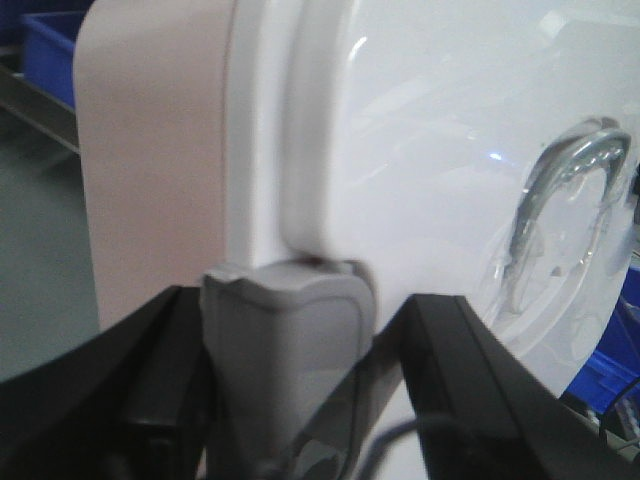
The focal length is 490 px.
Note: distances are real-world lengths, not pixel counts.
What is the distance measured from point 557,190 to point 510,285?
0.130ft

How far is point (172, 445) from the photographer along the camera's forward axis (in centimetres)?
7.3

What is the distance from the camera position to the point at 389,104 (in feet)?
0.328

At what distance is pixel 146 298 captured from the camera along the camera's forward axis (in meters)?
0.135

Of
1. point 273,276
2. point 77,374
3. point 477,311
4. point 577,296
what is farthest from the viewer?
point 577,296

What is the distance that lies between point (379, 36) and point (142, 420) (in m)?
0.075

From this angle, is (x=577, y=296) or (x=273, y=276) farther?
(x=577, y=296)

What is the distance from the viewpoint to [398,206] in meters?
0.114

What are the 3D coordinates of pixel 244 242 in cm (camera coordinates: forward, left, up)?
(9.8, 1.3, -0.5)

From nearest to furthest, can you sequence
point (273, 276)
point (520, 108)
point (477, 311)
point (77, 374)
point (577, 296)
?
1. point (77, 374)
2. point (273, 276)
3. point (520, 108)
4. point (477, 311)
5. point (577, 296)

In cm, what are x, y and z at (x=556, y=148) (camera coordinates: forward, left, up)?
(17.1, -8.5, 2.4)

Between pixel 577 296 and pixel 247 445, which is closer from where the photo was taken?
pixel 247 445

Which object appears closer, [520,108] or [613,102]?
[520,108]

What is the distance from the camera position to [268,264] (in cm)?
10.0

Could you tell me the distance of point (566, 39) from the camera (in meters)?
0.145

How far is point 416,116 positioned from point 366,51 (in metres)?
0.025

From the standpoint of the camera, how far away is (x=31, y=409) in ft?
0.202

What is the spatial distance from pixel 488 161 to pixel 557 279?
12.5cm

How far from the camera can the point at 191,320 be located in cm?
9.8

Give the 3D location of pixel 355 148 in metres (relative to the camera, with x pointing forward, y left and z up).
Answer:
(0.094, -0.009, 0.013)

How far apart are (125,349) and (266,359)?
2.4 cm

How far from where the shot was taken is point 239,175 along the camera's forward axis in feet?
0.310
